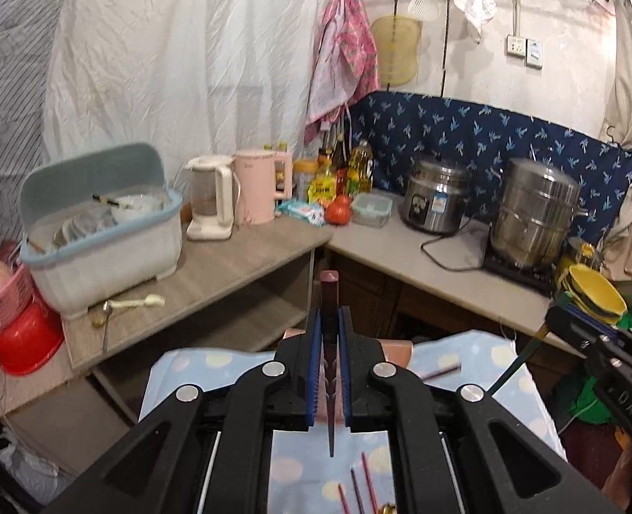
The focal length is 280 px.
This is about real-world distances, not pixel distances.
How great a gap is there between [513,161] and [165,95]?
1.06 metres

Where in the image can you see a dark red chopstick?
(329, 292)

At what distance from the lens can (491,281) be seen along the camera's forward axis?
0.75m

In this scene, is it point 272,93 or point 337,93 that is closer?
point 272,93

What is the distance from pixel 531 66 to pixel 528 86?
9.8 cm

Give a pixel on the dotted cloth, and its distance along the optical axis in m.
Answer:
[293,471], 0.332 m

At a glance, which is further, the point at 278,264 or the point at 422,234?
the point at 422,234

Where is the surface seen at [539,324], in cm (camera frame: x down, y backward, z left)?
(19.7, -57.7, -60.4)

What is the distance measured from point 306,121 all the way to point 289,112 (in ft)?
0.34

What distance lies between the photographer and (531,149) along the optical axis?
83.0cm

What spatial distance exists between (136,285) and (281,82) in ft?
2.96

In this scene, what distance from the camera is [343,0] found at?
0.92 meters

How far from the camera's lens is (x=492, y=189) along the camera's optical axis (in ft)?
3.39

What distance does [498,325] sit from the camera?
2.248 feet

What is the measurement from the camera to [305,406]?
6.7 centimetres

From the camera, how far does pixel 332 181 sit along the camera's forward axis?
1060mm

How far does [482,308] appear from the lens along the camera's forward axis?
0.65 metres

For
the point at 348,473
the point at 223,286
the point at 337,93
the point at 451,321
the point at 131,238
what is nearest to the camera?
the point at 348,473

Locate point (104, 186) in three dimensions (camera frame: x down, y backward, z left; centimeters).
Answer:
(-16.6, -54.4, 53.3)
